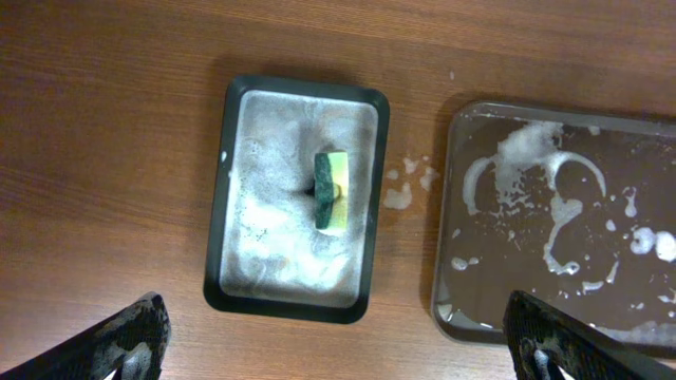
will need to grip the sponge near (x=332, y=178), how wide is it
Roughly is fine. 4 centimetres
